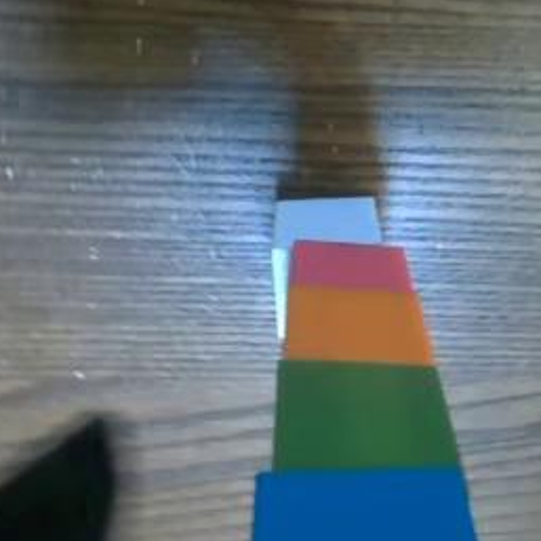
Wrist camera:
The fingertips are 3.6 inches off the table.
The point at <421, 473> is 4.2 inches above the table.
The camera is 6.5 inches above the table.
